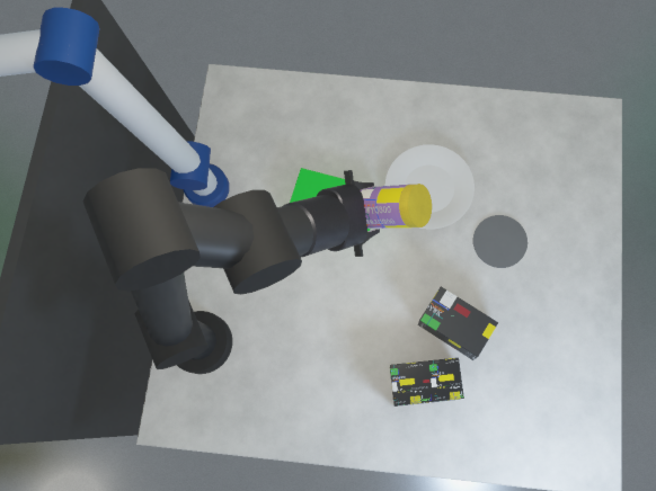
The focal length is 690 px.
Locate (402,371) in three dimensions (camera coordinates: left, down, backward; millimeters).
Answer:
(-127, 213, -1183)

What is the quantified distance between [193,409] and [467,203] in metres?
0.629

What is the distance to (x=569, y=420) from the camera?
1.216m

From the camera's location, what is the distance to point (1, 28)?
2.215 meters

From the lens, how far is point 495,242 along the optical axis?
1299mm

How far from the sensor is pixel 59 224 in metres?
1.221

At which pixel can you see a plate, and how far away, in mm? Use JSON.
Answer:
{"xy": [439, 178], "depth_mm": 1338}

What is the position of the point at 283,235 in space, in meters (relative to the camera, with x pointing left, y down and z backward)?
(0.050, -0.011, -0.787)

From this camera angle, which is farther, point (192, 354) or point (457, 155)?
point (457, 155)

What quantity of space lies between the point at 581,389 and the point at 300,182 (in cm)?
63.8

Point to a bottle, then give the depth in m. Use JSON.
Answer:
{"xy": [397, 206], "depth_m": 0.932}

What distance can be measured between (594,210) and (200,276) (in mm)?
764

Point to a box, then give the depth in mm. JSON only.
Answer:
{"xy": [426, 382], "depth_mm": 1175}

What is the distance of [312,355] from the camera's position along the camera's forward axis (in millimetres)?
1282

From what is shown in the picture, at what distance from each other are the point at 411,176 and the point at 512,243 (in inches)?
9.15

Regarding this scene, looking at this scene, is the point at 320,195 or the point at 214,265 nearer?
the point at 214,265

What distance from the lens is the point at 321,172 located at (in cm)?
136.5

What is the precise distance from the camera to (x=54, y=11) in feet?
2.730

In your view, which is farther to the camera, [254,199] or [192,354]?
[192,354]

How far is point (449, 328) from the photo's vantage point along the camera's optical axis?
1200mm
